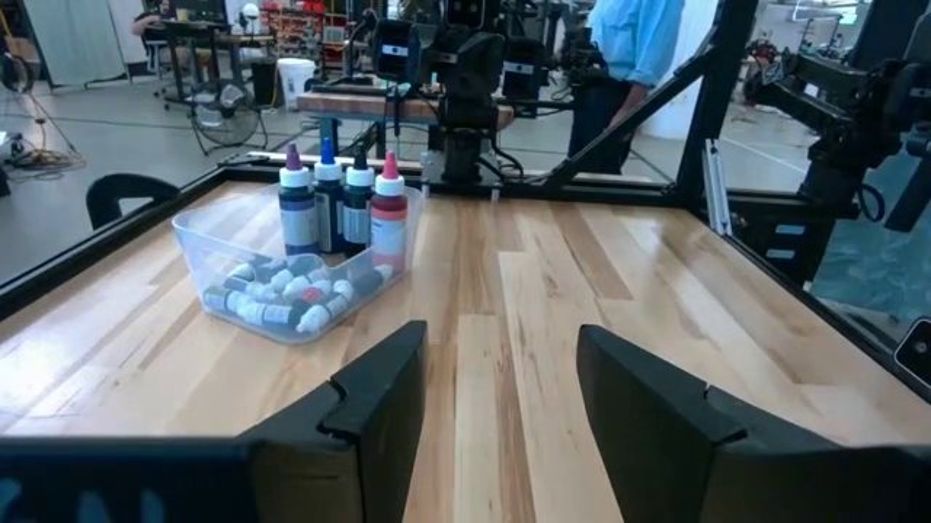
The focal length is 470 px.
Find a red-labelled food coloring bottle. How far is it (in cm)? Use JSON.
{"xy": [389, 201], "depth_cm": 46.1}
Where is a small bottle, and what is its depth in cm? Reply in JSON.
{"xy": [296, 195], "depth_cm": 48.2}
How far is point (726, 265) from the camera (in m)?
0.60
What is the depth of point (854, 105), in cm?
76.0
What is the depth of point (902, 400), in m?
0.38
